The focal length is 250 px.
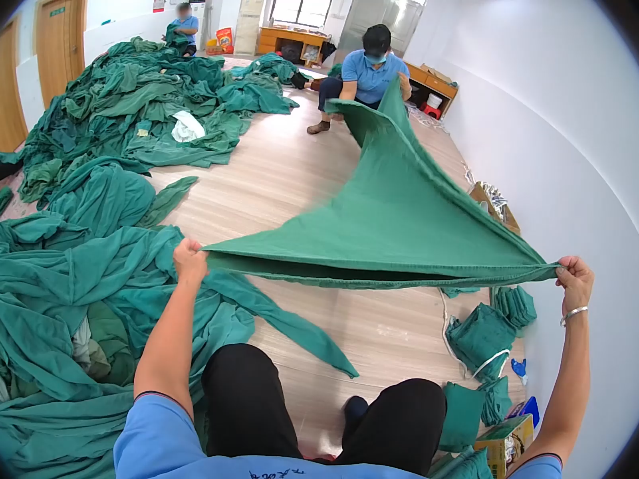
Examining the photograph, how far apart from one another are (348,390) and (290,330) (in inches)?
11.12

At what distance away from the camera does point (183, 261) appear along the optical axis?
39.6 centimetres

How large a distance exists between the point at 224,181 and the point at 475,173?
1.695m

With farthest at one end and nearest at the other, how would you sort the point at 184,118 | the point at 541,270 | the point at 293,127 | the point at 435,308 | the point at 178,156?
the point at 293,127 > the point at 184,118 > the point at 178,156 > the point at 435,308 > the point at 541,270

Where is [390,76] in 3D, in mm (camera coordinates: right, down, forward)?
(419, -943, 1151)

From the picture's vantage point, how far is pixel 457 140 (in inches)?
70.52

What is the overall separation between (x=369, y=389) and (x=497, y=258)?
583 mm

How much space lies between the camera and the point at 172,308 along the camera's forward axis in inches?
12.79

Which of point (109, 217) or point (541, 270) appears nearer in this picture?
point (541, 270)

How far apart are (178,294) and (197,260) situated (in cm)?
8.1

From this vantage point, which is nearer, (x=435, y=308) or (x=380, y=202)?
(x=380, y=202)

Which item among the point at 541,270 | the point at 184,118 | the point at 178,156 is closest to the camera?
the point at 541,270

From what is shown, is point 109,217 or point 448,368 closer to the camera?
point 109,217

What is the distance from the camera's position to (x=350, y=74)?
1205mm

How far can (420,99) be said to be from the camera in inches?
85.26

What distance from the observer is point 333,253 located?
48.2cm

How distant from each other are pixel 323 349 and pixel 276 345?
0.153m

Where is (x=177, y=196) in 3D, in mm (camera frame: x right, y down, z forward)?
(-636, -198, 959)

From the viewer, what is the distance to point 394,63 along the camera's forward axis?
3.663ft

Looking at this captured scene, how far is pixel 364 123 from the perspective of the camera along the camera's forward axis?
3.722ft

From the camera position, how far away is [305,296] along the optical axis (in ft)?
2.741

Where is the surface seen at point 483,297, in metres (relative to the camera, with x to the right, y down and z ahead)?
(0.812, 0.280, 0.992)

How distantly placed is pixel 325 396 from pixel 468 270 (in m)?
0.590
